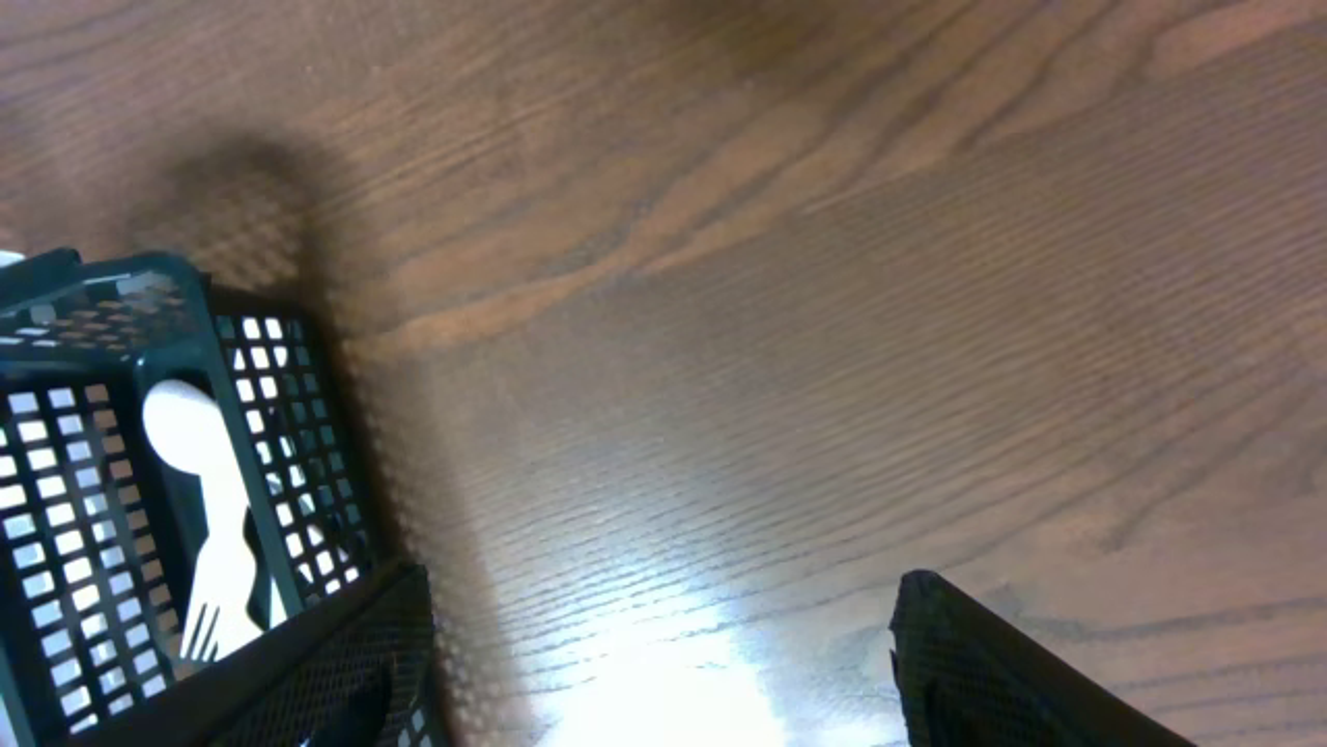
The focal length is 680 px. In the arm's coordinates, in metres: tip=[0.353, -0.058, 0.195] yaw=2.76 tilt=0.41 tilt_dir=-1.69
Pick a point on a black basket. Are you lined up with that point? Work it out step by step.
Black basket: pixel (117, 324)
Where the gripper would land: (711, 432)
Error right in the picture: about -0.245 m
Error up in the picture: about 0.046 m
Picture right, in the arm's axes = (cos(yaw), sin(yaw)) = (cos(2.76), sin(2.76)) = (-0.928, 0.372)
Picture up, in the arm's axes = (-sin(yaw), cos(yaw)) = (-0.372, -0.928)
Move = error right * picture right + error up * picture up = -0.245 * (-0.928, 0.372) + 0.046 * (-0.372, -0.928) = (0.210, -0.134) m
Goal = tip + move = (0.353, -0.058) + (0.210, -0.134) = (0.563, -0.192) m
Distance to move = sqrt(0.210^2 + (-0.134)^2) = 0.249 m
Lined up (within 0.02 m)? 0.249 >= 0.02, so no
